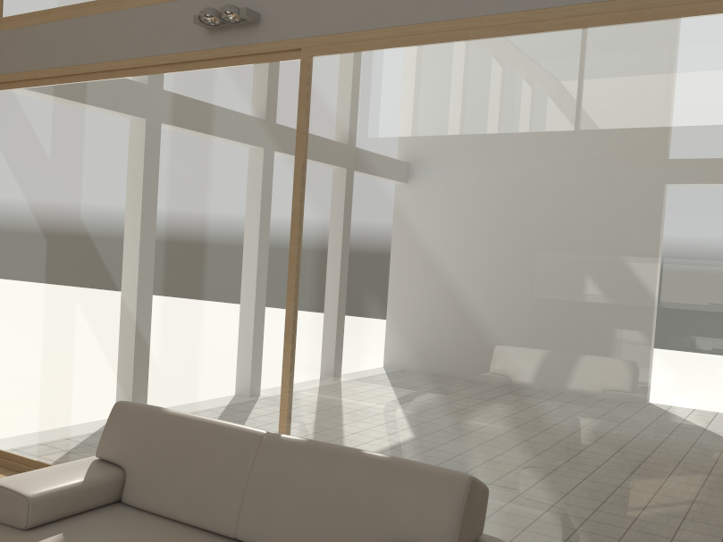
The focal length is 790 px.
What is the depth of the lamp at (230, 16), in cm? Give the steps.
Edge pixels: (193, 21), (258, 12)
Real size ≈ 35.3 cm
Size in the image = sqrt((258 - 193)^2 + (21 - 12)^2) = 66 px
Distance from the camera = focal length * real size / size in the image = 790 * 35.3 / 66 = 422.5 cm
